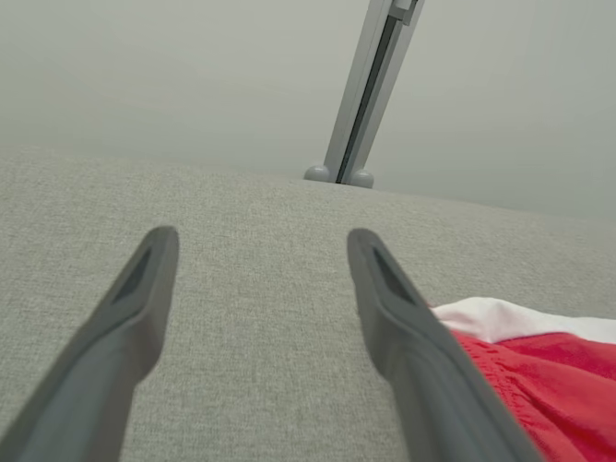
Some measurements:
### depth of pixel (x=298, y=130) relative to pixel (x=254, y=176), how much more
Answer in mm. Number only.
279

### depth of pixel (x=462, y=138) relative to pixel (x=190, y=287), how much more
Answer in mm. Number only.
470

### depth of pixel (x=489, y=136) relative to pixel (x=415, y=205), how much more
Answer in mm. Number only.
315

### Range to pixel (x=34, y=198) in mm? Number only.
298

